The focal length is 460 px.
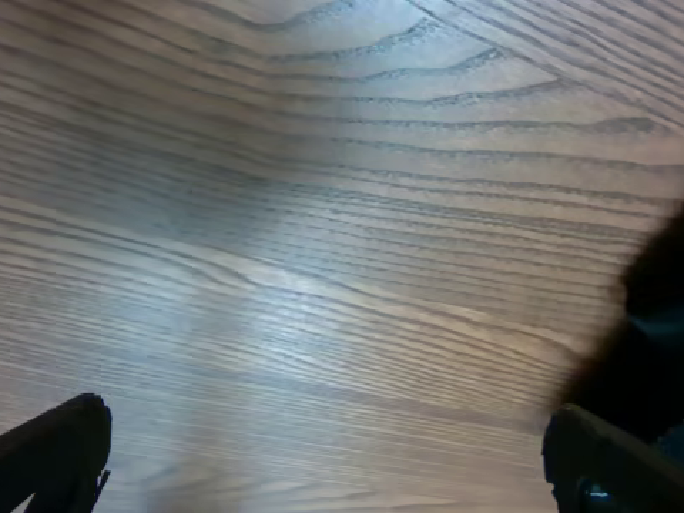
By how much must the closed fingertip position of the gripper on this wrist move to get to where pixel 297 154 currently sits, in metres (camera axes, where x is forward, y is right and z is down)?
(0.101, -0.016, -0.077)

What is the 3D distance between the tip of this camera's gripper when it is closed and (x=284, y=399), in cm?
18.6

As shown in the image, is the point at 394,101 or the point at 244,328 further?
the point at 244,328

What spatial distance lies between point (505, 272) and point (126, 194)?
18.8 centimetres

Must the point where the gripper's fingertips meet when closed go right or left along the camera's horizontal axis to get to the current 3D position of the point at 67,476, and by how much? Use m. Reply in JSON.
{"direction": "left", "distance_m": 0.046}

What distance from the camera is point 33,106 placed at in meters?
0.17

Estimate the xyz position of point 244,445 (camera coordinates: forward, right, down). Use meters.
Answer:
(0.287, -0.061, 0.118)

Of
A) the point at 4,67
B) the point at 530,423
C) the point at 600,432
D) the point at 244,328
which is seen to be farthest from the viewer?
the point at 530,423

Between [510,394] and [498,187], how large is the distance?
0.479 ft

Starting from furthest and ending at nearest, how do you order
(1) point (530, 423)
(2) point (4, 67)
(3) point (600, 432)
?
(1) point (530, 423), (2) point (4, 67), (3) point (600, 432)

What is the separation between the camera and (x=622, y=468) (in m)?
0.07

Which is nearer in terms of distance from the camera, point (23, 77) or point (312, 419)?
point (23, 77)

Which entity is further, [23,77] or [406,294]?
[406,294]

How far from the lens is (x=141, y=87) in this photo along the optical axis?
0.17 metres

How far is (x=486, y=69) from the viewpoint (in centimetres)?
18.9

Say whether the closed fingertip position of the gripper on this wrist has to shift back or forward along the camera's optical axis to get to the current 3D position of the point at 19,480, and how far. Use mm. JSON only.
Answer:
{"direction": "back", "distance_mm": 27}

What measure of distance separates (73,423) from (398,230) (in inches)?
6.50

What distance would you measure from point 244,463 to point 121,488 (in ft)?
0.27

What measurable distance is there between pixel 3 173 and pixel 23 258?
0.04 meters

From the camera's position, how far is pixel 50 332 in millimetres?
225

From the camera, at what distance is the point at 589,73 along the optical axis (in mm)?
195

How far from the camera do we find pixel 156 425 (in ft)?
0.88

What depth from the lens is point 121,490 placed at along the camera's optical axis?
0.969 feet

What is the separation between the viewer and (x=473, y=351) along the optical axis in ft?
0.89

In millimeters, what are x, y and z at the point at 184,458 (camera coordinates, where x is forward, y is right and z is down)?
(286, -99, 127)

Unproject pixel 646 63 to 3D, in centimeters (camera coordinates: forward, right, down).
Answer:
(19.6, 12.8, -8.2)

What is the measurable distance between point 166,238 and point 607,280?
0.761 feet
